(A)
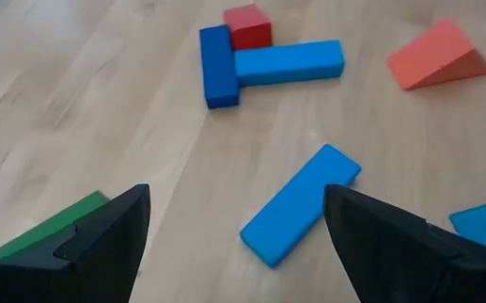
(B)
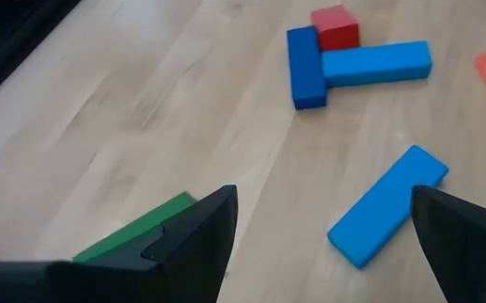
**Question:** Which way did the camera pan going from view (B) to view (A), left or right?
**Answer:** right

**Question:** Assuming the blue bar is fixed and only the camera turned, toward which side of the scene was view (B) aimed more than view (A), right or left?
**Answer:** left

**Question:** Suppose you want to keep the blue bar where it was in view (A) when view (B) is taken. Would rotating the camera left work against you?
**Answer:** yes

